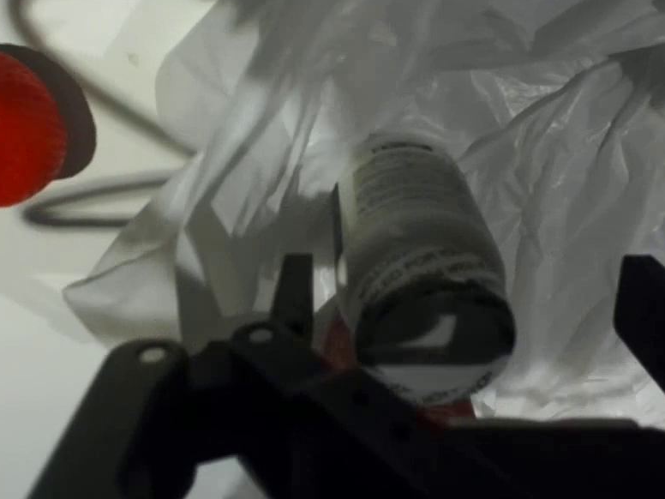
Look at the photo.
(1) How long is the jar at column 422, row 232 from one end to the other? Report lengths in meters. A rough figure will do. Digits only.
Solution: 0.08
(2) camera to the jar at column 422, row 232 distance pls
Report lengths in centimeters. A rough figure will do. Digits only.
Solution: 16
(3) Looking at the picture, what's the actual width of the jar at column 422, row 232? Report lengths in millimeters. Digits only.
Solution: 40
